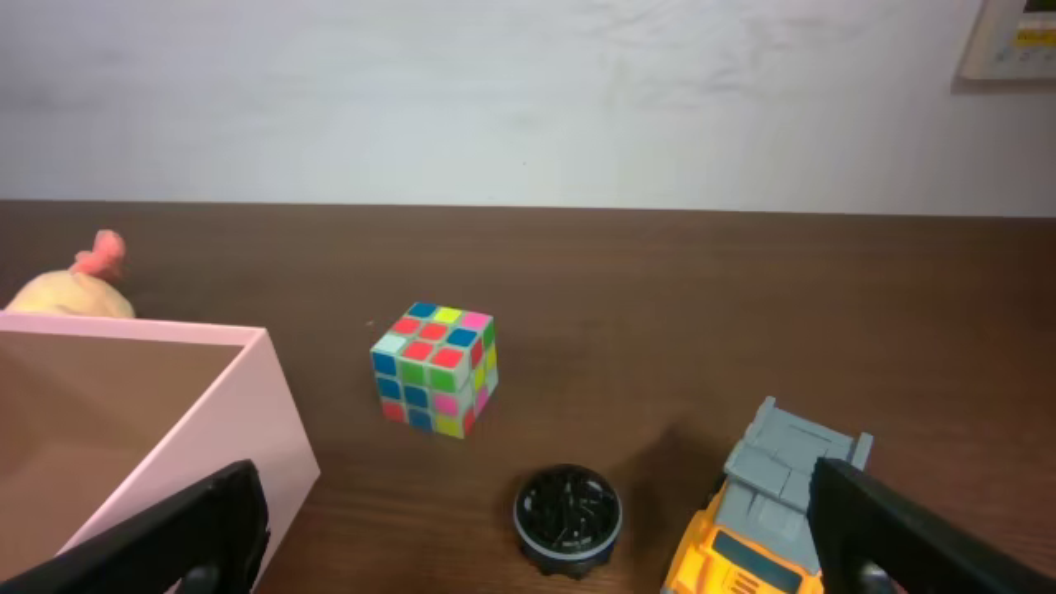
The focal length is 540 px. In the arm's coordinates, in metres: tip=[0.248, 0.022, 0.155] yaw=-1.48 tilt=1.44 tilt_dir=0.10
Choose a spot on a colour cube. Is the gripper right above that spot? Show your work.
Colour cube: at (434, 367)
Spot straight below the gripper: below the image
Gap right in the image ≈ -0.055 m
Gap up in the image ≈ 0.172 m
Image right, in the arm's axes = (cos(yaw), sin(yaw)) = (cos(-1.48), sin(-1.48)) = (0.091, -0.996)
Image up, in the arm's axes = (-sin(yaw), cos(yaw)) = (0.996, 0.091)
Move = gap right × image right + gap up × image up = -0.055 × (0.091, -0.996) + 0.172 × (0.996, 0.091) = (0.166, 0.070) m
New position = tip + move = (0.248, 0.022) + (0.166, 0.070) = (0.414, 0.092) m
Distance to move = √(0.166² + 0.070²) = 0.180 m
Lined up (within 0.02 m)? 0.180 ≥ 0.02, so no
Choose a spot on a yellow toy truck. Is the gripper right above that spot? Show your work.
Yellow toy truck: at (761, 522)
Spot straight below the gripper: below the image
Gap right in the image ≈ 0.085 m
Gap up in the image ≈ 0.062 m
Image right, in the arm's axes = (cos(yaw), sin(yaw)) = (cos(-1.48), sin(-1.48)) = (0.091, -0.996)
Image up, in the arm's axes = (-sin(yaw), cos(yaw)) = (0.996, 0.091)
Move = gap right × image right + gap up × image up = 0.085 × (0.091, -0.996) + 0.062 × (0.996, 0.091) = (0.069, -0.079) m
New position = tip + move = (0.248, 0.022) + (0.069, -0.079) = (0.317, -0.057) m
Distance to move = √(0.069² + (-0.079)²) = 0.105 m
Lined up (within 0.02 m)? 0.105 ≥ 0.02, so no
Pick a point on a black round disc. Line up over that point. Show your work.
Black round disc: at (566, 513)
Spot straight below the gripper: below the image
Gap right in the image ≈ 0.015 m
Gap up in the image ≈ 0.099 m
Image right, in the arm's axes = (cos(yaw), sin(yaw)) = (cos(-1.48), sin(-1.48)) = (0.091, -0.996)
Image up, in the arm's axes = (-sin(yaw), cos(yaw)) = (0.996, 0.091)
Move = gap right × image right + gap up × image up = 0.015 × (0.091, -0.996) + 0.099 × (0.996, 0.091) = (0.100, -0.006) m
New position = tip + move = (0.248, 0.022) + (0.100, -0.006) = (0.348, 0.016) m
Distance to move = √(0.100² + (-0.006)²) = 0.100 m
Lined up already (within 0.02 m)? 0.100 ≥ 0.02, so no
